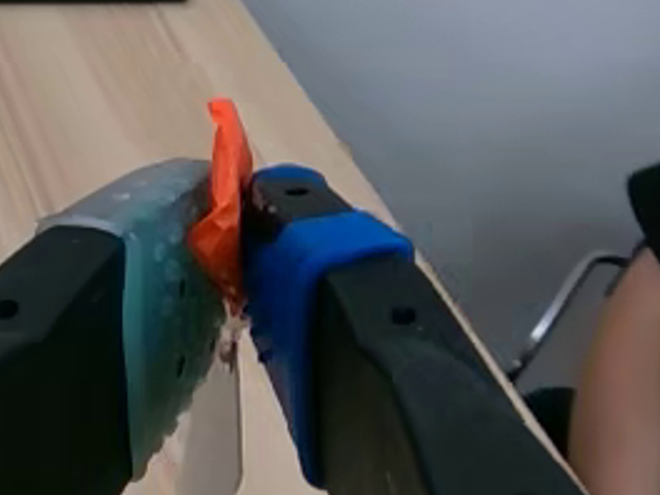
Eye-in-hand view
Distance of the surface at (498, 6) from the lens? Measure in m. 0.826m
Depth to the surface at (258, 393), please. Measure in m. 0.521m
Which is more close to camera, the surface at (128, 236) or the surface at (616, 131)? the surface at (128, 236)
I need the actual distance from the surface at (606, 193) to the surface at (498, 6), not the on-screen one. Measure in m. 0.222m
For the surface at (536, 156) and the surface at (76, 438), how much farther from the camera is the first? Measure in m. 0.825m
